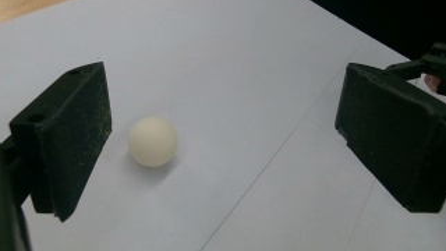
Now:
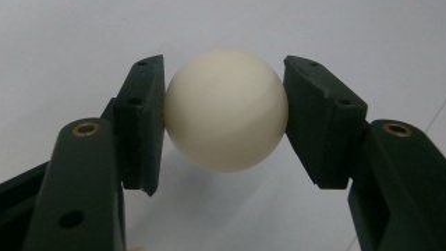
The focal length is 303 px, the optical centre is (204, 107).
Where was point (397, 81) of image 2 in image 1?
[263, 123]
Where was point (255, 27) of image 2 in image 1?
[176, 96]
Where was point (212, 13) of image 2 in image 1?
[150, 90]
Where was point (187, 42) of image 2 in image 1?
[135, 107]
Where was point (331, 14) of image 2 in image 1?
[223, 87]
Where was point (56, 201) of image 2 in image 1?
on the gripper
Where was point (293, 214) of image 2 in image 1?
[197, 197]
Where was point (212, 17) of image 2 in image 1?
[150, 92]
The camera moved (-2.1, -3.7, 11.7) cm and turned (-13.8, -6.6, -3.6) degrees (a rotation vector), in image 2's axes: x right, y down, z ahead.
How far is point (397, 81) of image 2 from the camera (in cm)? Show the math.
In image 1: (263, 123)
Lens distortion: small
Without the rotation = (263, 123) rotated by (13.8, 6.6, 3.6) degrees = (303, 54)
Parallax in x = 303 - 397 = -94 px
Pixels from centre = 303 - 204 = 99 px
Depth = (focal length * move right - pixels from centre * move ahead) / parallax = (303 * (-2.1) - 99 * 11.7) / (-94) = (-636.3 - 1158.3) / (-94) = -1794.6 / (-94) = 19.1 cm
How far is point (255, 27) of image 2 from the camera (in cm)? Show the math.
In image 1: (176, 96)
Lens distortion: small
Without the rotation = (176, 96) rotated by (13.8, 6.6, 3.6) degrees = (214, 20)
Parallax in x = 214 - 255 = -41 px
Pixels from centre = 214 - 204 = 10 px
Depth = (focal length * move right - pixels from centre * move ahead) / parallax = (303 * (-2.1) - 10 * 11.7) / (-41) = (-636.3 - 117) / (-41) = -753.3 / (-41) = 18.4 cm
